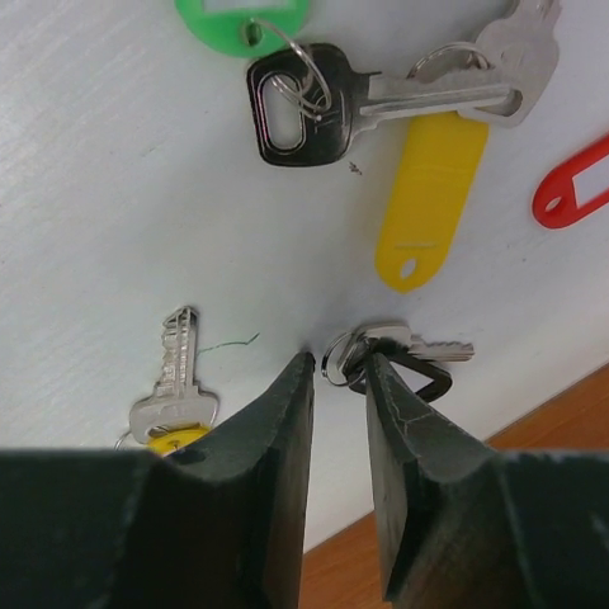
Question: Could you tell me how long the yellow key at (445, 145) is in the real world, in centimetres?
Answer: 4.4 centimetres.

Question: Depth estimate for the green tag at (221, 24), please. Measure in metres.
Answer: Its depth is about 0.081 metres.

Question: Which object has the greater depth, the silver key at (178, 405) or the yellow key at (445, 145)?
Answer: The silver key is further.

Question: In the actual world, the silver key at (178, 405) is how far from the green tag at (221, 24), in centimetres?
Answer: Around 10.1 centimetres, point to point.

